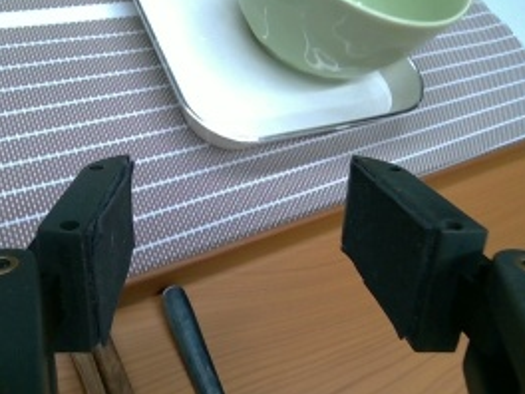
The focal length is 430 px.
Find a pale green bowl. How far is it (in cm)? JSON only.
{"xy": [343, 8], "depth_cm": 17.8}
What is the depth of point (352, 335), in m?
0.17
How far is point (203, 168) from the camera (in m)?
0.20
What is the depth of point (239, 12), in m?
0.25
